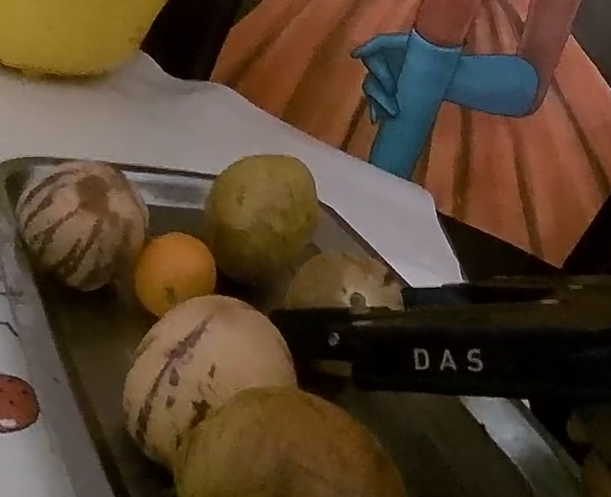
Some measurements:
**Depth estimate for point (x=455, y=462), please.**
Approximately 241 millimeters

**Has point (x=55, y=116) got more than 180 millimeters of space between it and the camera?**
Yes

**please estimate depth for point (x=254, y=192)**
Approximately 284 millimeters

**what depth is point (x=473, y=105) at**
Approximately 842 millimeters

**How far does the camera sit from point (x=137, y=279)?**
Approximately 240 millimeters

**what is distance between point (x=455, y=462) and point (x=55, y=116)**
Approximately 324 millimeters

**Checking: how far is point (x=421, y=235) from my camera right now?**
Approximately 490 millimeters

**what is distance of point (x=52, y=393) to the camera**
Approximately 174 millimeters

